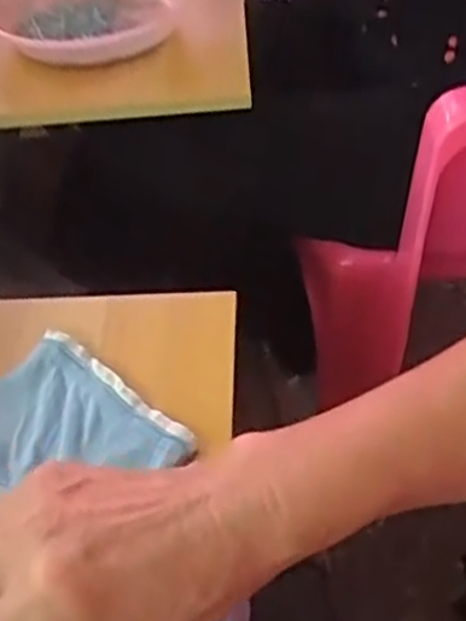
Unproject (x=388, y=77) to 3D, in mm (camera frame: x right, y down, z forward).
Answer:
(150, -225, 818)

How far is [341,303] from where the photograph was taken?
2.917 ft

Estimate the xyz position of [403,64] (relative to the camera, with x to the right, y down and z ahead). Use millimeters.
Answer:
(161, -231, 797)

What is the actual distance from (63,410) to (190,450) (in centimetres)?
7.1

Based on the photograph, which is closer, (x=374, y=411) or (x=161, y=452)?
(x=374, y=411)

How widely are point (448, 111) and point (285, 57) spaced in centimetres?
22.4

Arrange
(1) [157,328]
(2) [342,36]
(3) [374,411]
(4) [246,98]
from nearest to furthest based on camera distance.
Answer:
(3) [374,411] < (1) [157,328] < (4) [246,98] < (2) [342,36]

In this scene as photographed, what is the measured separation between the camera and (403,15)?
77.2 cm

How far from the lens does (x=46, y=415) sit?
1.316ft

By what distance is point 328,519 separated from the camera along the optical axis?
0.29m

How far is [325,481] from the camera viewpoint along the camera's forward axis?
29.2 centimetres

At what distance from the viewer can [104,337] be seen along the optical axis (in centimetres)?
45.8

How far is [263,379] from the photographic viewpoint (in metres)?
1.01

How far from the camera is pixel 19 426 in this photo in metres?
0.40

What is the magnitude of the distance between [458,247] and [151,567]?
1.951ft

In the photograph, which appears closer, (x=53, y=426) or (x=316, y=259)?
(x=53, y=426)

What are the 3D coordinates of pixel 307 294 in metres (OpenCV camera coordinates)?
(0.083, -0.016, 0.915)

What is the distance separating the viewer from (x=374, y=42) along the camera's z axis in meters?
0.82

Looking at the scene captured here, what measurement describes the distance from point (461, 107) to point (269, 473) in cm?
47.1

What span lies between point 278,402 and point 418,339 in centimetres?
26.7

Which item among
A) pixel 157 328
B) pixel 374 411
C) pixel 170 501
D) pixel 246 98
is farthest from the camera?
pixel 246 98

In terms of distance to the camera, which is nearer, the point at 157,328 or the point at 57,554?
the point at 57,554

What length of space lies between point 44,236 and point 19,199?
0.07 m
